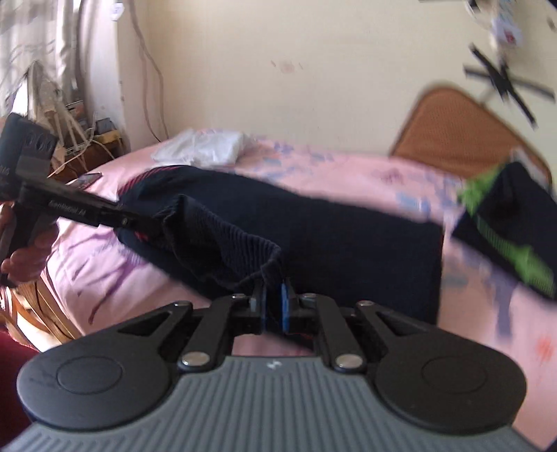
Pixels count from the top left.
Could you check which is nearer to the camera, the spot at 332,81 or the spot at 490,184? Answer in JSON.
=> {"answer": "spot at 490,184"}
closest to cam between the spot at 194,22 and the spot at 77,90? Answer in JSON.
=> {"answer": "spot at 194,22"}
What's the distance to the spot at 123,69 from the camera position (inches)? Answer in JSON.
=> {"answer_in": 25.8}
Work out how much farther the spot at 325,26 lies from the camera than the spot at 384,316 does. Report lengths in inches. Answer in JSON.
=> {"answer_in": 12.8}
